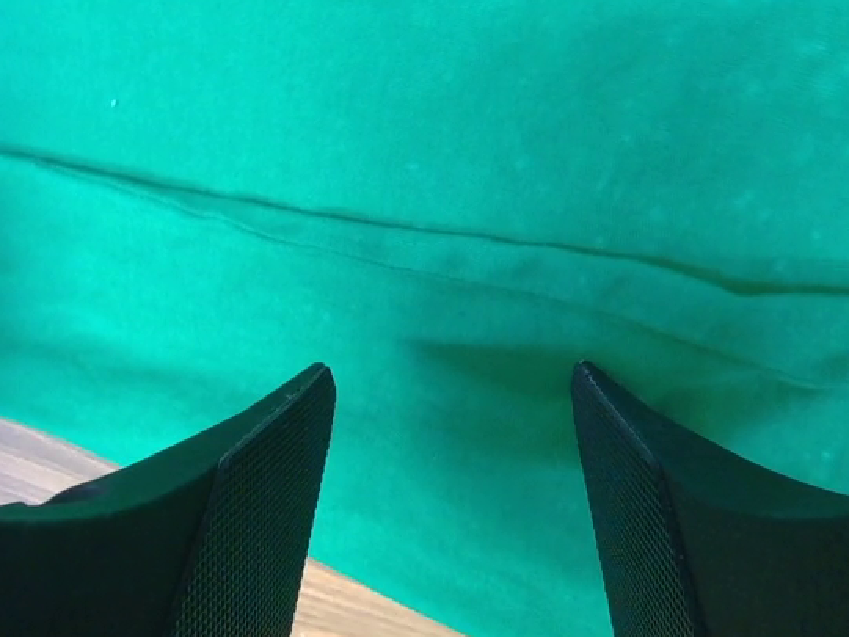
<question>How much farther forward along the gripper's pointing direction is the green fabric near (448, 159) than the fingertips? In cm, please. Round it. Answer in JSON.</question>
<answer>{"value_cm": 4}</answer>
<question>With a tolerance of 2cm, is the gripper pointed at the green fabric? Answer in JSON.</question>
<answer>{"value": false}</answer>
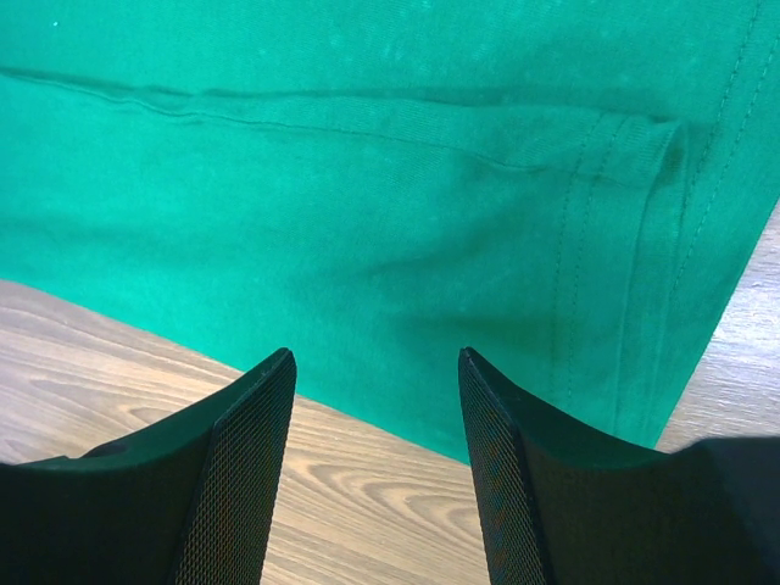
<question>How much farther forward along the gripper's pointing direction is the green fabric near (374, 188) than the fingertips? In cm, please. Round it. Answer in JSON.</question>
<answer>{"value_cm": 6}</answer>
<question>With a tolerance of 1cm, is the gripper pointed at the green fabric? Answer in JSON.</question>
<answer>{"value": false}</answer>
